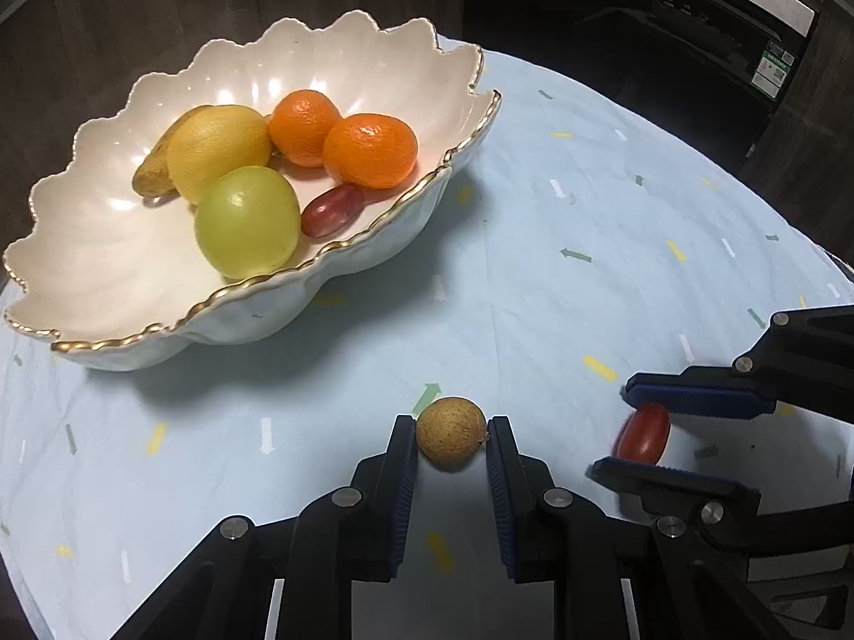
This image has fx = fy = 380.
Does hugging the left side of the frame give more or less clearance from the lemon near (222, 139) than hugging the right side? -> Less.
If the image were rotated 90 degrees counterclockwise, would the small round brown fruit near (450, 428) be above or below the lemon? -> Above.
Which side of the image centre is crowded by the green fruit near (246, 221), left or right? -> Left.
